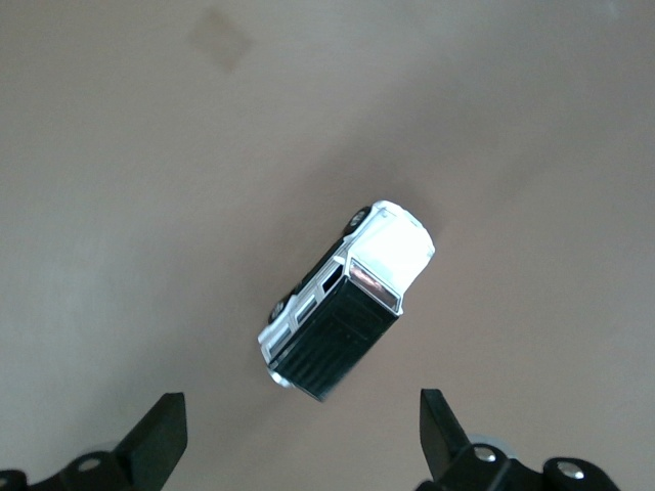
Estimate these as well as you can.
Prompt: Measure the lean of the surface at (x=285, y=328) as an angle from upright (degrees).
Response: Around 7°.

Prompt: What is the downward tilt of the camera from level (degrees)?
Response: Around 73°.

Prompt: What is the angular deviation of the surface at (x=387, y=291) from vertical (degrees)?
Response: Around 32°.

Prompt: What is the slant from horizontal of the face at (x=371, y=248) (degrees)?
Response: Around 11°.

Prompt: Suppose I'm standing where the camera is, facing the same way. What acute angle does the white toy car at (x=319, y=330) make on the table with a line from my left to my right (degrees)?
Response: Around 49°.

